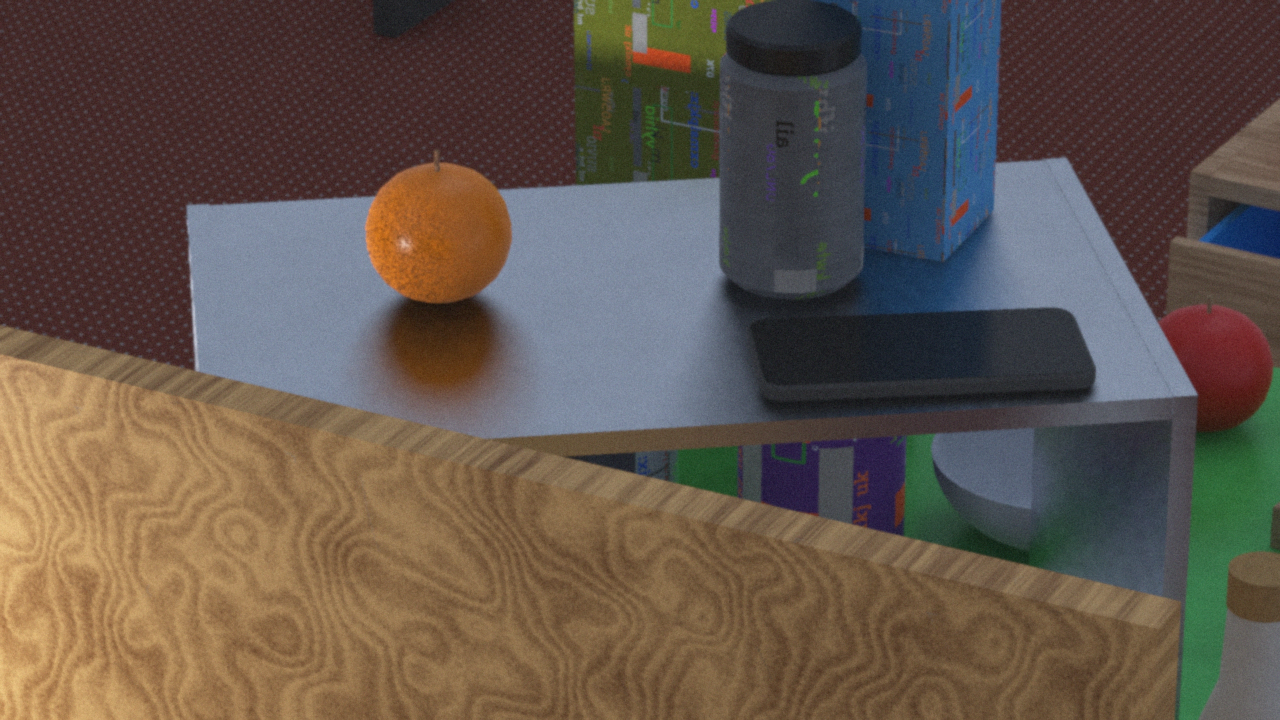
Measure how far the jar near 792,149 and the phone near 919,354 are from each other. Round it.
0.1 m
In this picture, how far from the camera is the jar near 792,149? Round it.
1.9 m
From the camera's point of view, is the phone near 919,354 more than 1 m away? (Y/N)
Y
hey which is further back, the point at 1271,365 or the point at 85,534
The point at 1271,365
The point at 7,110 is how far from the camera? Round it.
5.1 m
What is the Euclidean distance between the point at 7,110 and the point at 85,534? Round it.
3.7 m
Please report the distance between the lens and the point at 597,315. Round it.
1.9 m
